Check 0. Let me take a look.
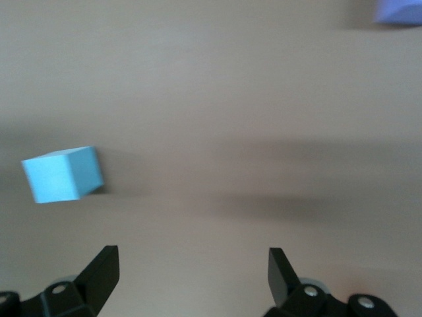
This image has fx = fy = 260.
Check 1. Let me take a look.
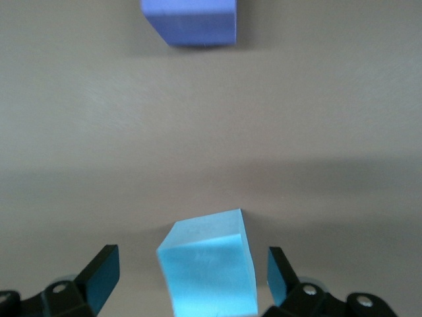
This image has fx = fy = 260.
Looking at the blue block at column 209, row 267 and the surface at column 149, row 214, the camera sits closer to the blue block at column 209, row 267.
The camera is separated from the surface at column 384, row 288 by 23 centimetres.
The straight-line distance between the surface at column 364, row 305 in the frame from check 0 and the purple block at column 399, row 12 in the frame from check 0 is 30 centimetres.
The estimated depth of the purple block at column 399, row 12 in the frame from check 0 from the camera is 26 centimetres.
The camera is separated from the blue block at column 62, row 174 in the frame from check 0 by 33 centimetres.
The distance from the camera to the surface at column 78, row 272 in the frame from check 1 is 25 centimetres.
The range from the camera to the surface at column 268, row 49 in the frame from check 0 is 31 centimetres.
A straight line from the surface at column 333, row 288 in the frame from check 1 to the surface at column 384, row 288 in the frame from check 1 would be 4 centimetres long.
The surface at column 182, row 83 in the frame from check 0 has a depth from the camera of 33 centimetres.
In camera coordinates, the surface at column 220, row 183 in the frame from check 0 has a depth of 36 centimetres.
